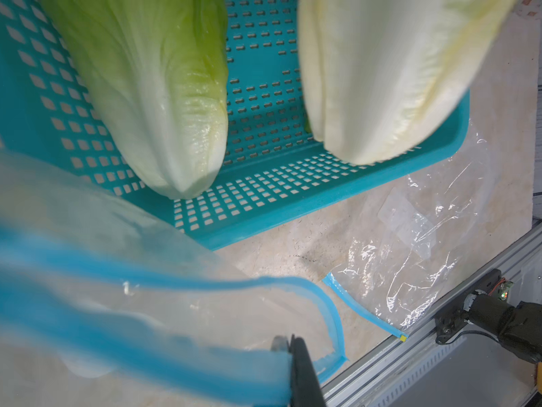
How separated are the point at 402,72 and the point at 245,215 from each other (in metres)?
0.12

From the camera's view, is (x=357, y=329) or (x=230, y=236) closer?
(x=230, y=236)

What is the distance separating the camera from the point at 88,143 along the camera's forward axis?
0.523 feet

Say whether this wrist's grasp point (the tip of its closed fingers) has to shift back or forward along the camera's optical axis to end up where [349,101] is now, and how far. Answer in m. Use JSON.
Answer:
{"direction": "forward", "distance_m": 0.031}

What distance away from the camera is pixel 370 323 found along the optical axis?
14.32 inches

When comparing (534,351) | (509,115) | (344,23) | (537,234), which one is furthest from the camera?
(537,234)

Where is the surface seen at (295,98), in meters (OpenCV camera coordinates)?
(0.029, -0.111, 0.265)

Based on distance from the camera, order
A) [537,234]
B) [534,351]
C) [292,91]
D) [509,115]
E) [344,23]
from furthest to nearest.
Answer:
[537,234]
[509,115]
[534,351]
[292,91]
[344,23]

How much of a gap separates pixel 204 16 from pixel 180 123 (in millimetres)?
63

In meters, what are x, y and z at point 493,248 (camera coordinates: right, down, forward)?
(0.473, 0.088, 0.456)

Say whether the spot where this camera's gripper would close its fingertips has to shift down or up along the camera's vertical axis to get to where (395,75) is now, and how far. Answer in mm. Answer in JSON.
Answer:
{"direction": "up", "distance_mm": 110}

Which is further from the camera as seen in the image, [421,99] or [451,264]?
[451,264]

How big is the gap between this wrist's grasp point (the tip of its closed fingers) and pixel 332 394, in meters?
0.37

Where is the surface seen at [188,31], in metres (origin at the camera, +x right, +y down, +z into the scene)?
(-0.048, -0.094, 0.142)

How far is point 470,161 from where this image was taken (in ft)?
1.27

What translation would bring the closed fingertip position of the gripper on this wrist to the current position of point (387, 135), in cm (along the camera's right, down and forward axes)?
(6.0, -9.0, 3.3)

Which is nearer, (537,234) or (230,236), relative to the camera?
(230,236)

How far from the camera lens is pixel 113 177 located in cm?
17.3

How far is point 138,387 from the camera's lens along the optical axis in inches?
10.00

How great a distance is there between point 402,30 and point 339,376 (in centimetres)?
42.8

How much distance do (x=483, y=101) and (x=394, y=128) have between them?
408mm

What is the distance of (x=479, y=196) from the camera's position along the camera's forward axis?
1.348ft

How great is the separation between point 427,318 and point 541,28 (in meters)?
0.53

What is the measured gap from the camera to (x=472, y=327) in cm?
45.8

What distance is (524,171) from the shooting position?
0.45 metres

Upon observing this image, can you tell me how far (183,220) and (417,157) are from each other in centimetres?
21.6

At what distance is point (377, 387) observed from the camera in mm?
389
